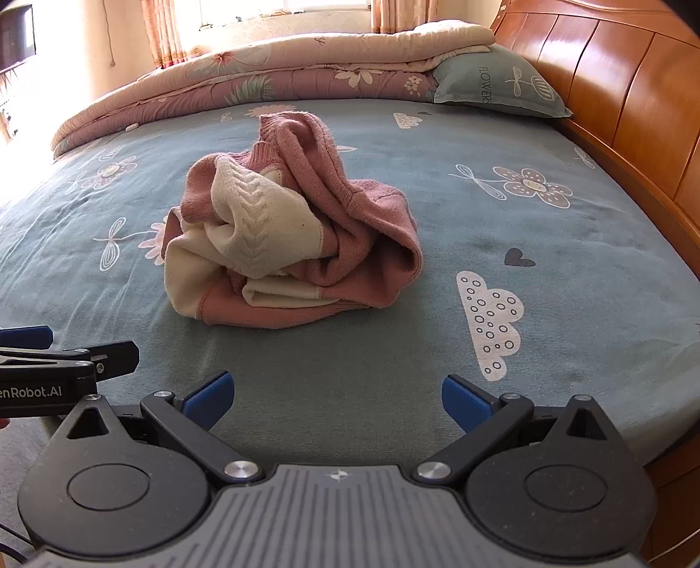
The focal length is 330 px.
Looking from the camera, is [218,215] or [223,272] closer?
[218,215]

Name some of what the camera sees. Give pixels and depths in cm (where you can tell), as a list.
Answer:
- wooden headboard [613, 78]
- pillow [494, 83]: 70.4 cm
- folded quilt [262, 74]: 86.3 cm

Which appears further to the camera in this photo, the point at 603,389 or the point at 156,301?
the point at 156,301

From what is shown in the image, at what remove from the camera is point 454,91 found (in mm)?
744

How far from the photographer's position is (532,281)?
12.89 inches

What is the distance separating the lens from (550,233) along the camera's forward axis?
1.275 feet

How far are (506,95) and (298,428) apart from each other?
3.240 ft

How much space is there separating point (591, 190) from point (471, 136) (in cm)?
30.5

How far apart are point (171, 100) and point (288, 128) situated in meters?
1.02

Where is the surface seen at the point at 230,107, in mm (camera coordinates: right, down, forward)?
(-370, -653, 915)

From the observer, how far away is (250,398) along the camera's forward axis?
0.25 m

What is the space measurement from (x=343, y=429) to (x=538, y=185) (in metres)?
0.55

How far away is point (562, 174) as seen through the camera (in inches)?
21.14

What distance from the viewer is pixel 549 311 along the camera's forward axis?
297mm

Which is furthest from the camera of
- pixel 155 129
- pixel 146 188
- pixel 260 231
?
pixel 155 129

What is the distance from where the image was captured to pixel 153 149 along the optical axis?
2.279 feet

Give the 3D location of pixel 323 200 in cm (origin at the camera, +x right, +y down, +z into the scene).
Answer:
(-1.3, -8.2, 25.8)

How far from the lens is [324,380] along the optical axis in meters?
0.26
